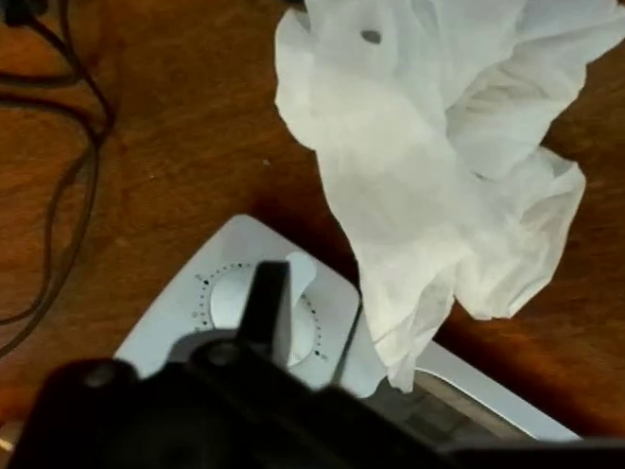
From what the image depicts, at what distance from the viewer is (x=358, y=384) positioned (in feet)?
0.835

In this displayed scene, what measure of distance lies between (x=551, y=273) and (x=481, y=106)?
0.075 m

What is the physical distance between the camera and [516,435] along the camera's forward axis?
283mm

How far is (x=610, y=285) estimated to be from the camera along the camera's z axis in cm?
26.8

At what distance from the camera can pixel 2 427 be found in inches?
17.30

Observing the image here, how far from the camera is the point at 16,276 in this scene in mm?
365

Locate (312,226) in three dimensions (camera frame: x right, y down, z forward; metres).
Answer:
(0.000, -0.004, 0.294)

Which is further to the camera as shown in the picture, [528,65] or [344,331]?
[344,331]

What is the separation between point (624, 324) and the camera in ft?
0.907

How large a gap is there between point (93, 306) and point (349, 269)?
0.143 metres

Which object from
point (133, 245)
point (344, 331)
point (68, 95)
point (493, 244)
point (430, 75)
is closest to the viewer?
point (430, 75)

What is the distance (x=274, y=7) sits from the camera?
9.68 inches

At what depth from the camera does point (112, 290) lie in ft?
1.153

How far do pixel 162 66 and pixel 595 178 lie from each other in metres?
0.170

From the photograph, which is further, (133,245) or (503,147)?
(133,245)

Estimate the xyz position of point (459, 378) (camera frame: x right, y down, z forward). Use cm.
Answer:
(6.0, 5.8, 28.1)

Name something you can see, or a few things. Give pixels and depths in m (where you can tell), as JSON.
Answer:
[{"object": "crumpled white tissue", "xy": [433, 114], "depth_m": 0.213}, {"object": "knob", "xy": [227, 305]}, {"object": "black cable", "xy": [95, 135]}]

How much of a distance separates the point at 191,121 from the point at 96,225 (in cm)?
8.2
